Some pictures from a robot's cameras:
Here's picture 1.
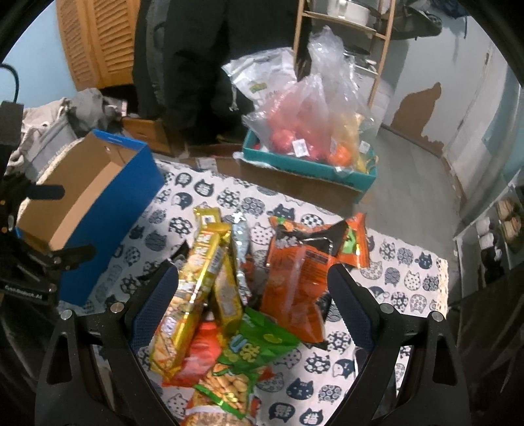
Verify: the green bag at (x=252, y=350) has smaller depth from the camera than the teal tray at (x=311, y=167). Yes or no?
Yes.

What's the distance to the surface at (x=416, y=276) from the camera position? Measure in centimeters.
Looks like 27.8 cm.

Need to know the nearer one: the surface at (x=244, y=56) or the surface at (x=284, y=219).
I'd say the surface at (x=284, y=219).

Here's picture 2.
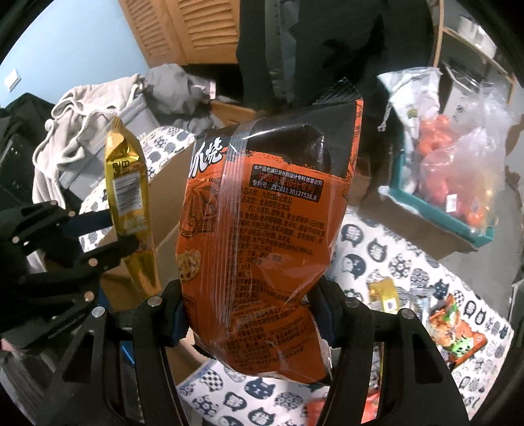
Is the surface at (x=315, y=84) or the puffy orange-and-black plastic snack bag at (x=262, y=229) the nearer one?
The puffy orange-and-black plastic snack bag at (x=262, y=229).

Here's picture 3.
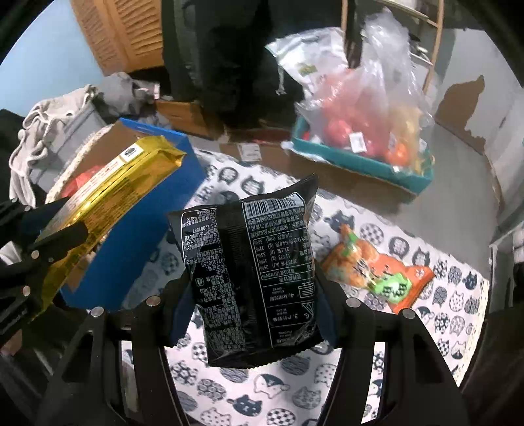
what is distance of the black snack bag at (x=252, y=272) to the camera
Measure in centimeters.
9.4 cm from the camera.

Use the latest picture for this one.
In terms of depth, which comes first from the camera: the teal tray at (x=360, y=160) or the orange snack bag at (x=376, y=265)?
The orange snack bag.

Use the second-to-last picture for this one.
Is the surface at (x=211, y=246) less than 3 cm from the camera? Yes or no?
No.

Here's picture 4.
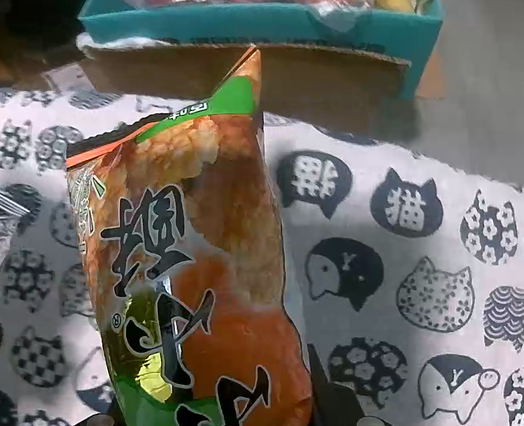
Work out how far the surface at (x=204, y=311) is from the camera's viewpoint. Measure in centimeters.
Approximately 7.2 cm.

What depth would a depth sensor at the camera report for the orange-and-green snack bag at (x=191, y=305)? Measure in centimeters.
Roughly 7.2 cm from the viewpoint.

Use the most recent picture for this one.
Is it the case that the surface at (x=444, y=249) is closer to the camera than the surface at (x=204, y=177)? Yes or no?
No.

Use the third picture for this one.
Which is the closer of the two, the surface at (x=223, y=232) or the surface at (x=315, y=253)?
The surface at (x=223, y=232), it seems.

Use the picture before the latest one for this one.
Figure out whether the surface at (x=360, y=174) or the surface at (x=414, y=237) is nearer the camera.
I'd say the surface at (x=414, y=237).

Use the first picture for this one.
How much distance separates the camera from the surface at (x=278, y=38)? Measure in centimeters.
Maybe 43.3 cm.

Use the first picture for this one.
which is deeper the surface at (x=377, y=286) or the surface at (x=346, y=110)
The surface at (x=346, y=110).

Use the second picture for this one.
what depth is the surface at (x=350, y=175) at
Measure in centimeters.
Close to 7.3 cm.

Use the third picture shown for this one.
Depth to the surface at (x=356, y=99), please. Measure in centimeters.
30.3 cm.

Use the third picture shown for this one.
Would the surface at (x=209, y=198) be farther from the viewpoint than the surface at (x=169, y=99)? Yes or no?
No.

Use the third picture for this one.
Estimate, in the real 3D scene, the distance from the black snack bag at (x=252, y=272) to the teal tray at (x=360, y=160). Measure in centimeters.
Estimated: 38.5 cm.

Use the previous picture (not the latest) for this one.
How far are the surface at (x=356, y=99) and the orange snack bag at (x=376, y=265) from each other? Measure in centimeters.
I get 29.6 cm.

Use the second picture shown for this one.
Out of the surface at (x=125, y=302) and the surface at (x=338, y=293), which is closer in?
the surface at (x=338, y=293)

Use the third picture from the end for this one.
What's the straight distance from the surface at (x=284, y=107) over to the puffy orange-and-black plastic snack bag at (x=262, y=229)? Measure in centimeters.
My estimate is 55.2 cm.

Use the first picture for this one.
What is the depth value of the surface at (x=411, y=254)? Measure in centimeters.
Looks like 29.4 cm.

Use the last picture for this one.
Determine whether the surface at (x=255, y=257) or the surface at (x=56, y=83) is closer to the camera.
The surface at (x=255, y=257) is the nearer one.

